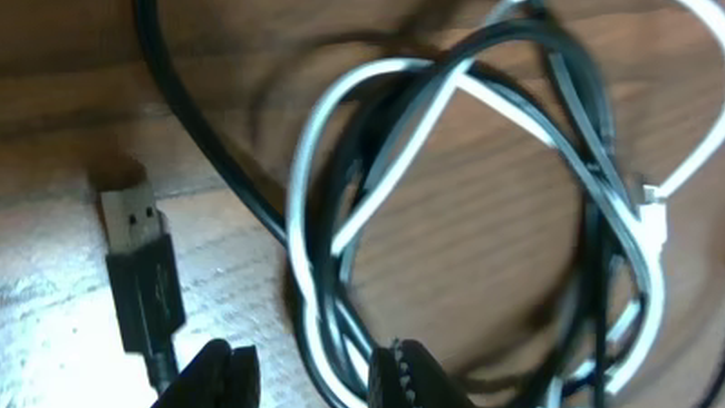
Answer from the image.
### Should the hand be moved left or right to match up with the black USB plug at [140, 258]? Tell me briefly.
Should be left.

### Along the viewing direction, how far away is the black USB plug at [140, 258]? Tell me briefly.
The black USB plug at [140, 258] sits about 124 mm away.

